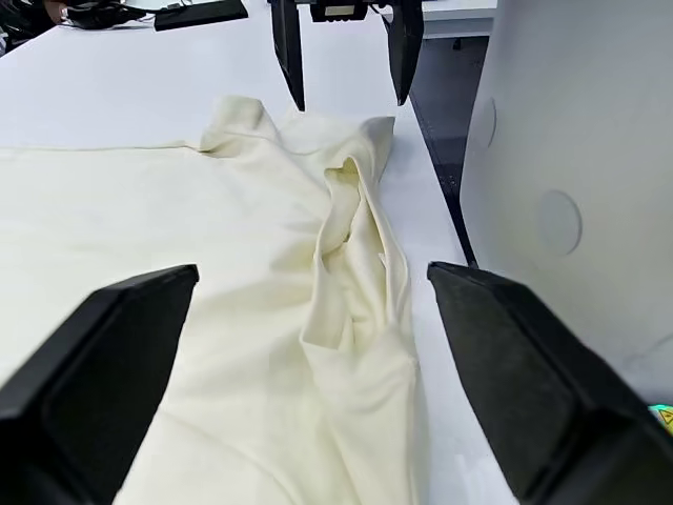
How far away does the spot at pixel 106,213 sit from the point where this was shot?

Estimated at 283 mm.

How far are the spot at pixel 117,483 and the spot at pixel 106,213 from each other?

Around 287 mm.

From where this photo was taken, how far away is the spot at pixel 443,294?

Maybe 90 mm.

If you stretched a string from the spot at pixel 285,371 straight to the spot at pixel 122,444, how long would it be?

Around 113 mm, point to point.

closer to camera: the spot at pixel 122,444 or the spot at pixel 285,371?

The nearer one is the spot at pixel 122,444.

